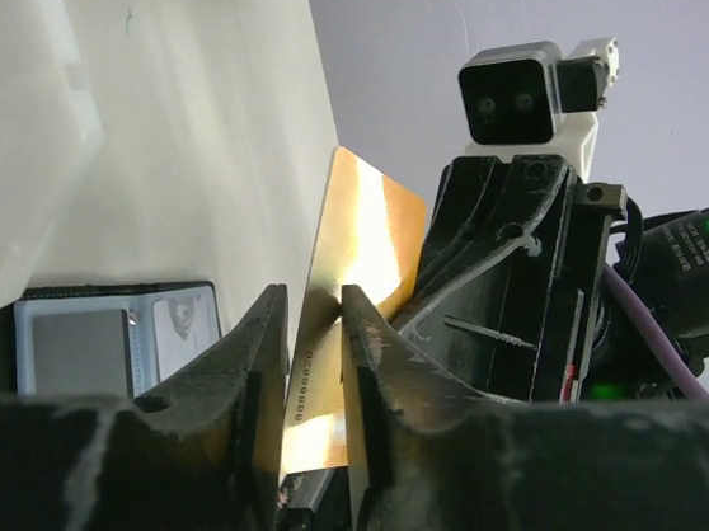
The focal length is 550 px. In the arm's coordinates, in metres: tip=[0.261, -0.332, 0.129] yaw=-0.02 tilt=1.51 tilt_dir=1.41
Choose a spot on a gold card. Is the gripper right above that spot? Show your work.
Gold card: pixel (370, 233)
Going straight down, the gripper lands at: (0, 350)
Offset right in the picture ≈ 0.007 m
Offset up in the picture ≈ 0.020 m
Picture right, in the arm's axes = (cos(yaw), sin(yaw)) = (cos(-0.02), sin(-0.02)) = (1.000, -0.020)
Picture up, in the arm's axes = (-sin(yaw), cos(yaw)) = (0.020, 1.000)
Move = offset right × picture right + offset up × picture up = 0.007 × (1.000, -0.020) + 0.020 × (0.020, 1.000) = (0.007, 0.020) m
Target = tip + move = (0.261, -0.332) + (0.007, 0.020) = (0.268, -0.312) m
Length of the move = √(0.007² + 0.020²) = 0.021 m
Lined up (within 0.02 m)? 0.021 ≥ 0.02, so no
